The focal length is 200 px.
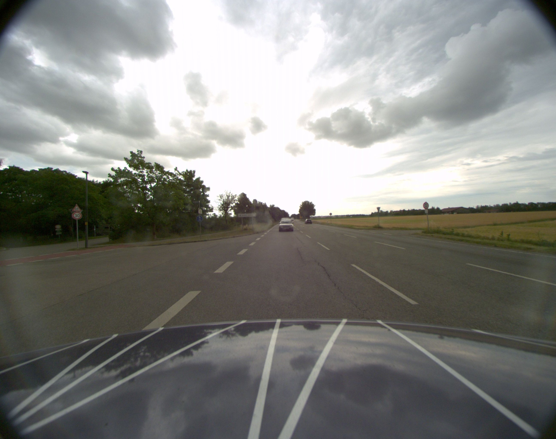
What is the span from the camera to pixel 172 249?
491 inches

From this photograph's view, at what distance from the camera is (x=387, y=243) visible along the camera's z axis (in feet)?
40.1

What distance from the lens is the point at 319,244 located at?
12.0 metres

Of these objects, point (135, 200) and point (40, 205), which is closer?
point (135, 200)

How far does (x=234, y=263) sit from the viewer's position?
745 cm

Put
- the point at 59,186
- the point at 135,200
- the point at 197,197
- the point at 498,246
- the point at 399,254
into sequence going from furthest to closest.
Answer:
the point at 59,186, the point at 197,197, the point at 135,200, the point at 498,246, the point at 399,254

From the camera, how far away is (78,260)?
407 inches

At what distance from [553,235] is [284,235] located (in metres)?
19.0

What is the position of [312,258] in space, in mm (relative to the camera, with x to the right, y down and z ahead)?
(1329, 1493, 7834)

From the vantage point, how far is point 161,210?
75.2 feet

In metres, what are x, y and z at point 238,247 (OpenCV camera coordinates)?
(-2.44, 1.57, 11.68)

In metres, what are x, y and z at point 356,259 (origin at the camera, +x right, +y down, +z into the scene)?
(3.00, 1.47, 7.53)

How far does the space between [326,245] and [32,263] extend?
51.2 ft

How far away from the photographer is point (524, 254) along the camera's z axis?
827 centimetres

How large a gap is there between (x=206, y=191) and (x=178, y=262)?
25.6 metres

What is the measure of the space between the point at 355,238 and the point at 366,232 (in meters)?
7.35

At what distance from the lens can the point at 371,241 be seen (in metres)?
13.1

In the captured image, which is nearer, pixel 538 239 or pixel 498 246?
pixel 498 246

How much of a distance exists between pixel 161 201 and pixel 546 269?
27580 mm

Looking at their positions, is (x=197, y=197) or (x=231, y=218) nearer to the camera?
(x=197, y=197)

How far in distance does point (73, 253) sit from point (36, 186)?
105 feet

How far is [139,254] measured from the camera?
1144 cm

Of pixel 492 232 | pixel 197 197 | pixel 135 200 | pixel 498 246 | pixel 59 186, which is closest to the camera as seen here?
pixel 498 246
